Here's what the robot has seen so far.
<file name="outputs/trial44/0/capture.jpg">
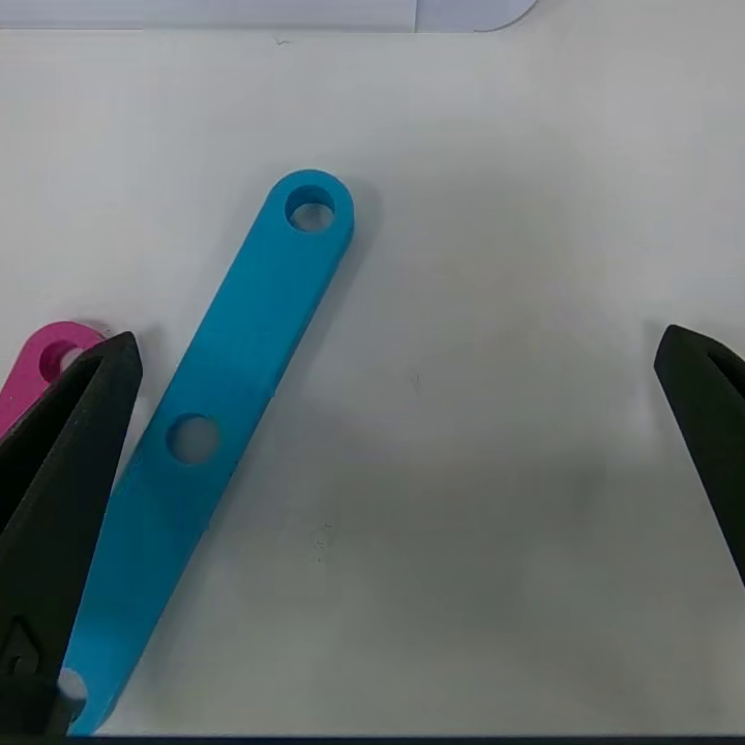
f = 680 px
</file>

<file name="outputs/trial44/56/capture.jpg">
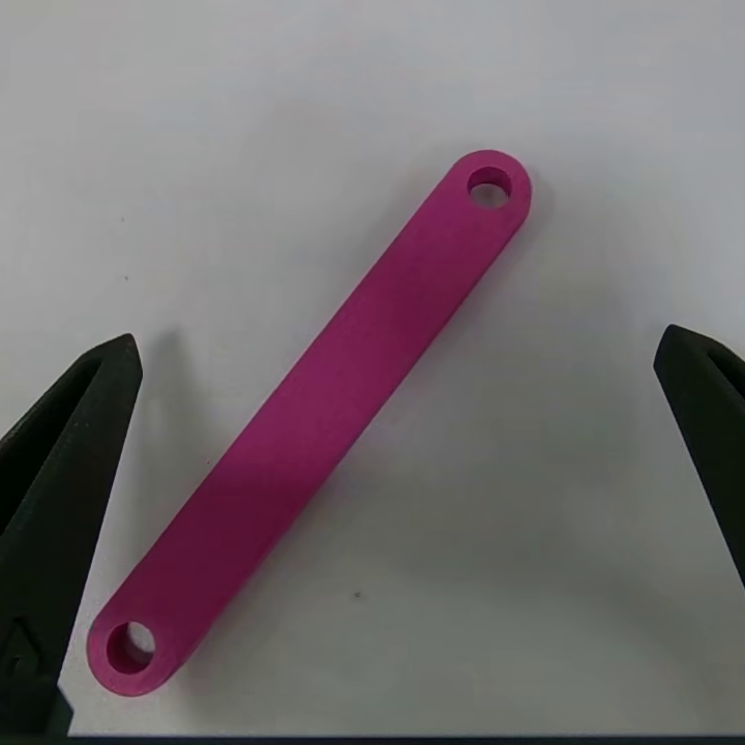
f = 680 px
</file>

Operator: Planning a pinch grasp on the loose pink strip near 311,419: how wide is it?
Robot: 18 mm
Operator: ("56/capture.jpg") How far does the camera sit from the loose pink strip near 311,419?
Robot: 129 mm
